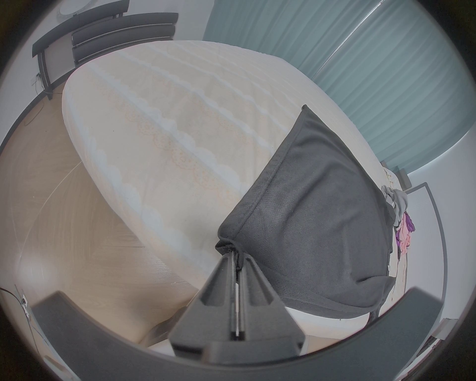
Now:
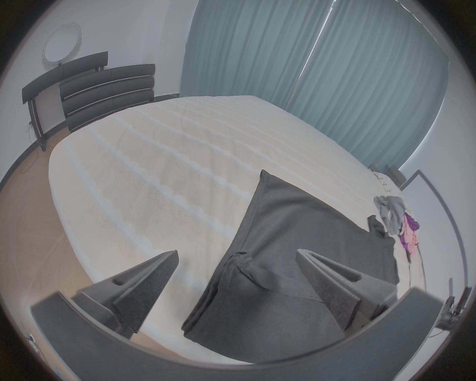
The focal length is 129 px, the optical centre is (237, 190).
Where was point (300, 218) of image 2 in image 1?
[329, 164]
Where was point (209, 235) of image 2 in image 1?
[255, 147]
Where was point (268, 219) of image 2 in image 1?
[305, 153]
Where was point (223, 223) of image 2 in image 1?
[267, 142]
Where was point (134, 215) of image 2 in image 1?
[175, 114]
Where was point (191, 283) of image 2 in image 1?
[236, 187]
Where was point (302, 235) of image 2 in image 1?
[331, 179]
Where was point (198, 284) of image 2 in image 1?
[244, 190]
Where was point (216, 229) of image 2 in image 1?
[261, 145]
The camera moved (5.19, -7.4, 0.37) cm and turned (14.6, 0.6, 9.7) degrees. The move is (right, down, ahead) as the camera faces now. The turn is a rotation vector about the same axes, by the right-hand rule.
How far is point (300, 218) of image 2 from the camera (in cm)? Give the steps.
Same point in image 1: (329, 164)
Lens distortion: too large to triangulate
Depth by eye ≈ 22.0 cm
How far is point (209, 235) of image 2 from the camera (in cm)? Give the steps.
Same point in image 1: (255, 147)
Lens distortion: small
Corrected for the turn = (255, 147) rotated by (-14.6, -0.6, -9.7) degrees = (248, 179)
Parallax in y = 179 - 235 = -56 px
Pixels from centre = 179 - 190 = -11 px
Depth = (focal length · move down - pixels from centre · move ahead) / parallax = (129 · (-7.4) - (-11) · 0.37) / (-56) = (-954.6 - (-4.07)) / (-56) = -950.53 / (-56) = 17.0 cm
